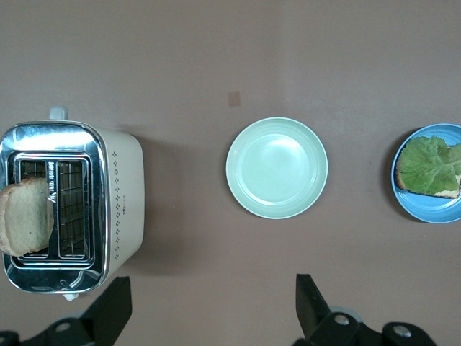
gap between jaw tips and the plate at x=277, y=162?
A) 0.419 m B) 0.811 m C) 1.569 m D) 0.217 m
A

gripper to the toaster: go left or go right?
A) left B) right
A

From the wrist camera view, is the bread slice at x=26, y=208 on the gripper's left side?
A) Yes B) No
A

How far is the toaster in front of your fingers, counting only the direction they point?
A) 0.022 m B) 0.048 m C) 0.105 m D) 0.229 m
D

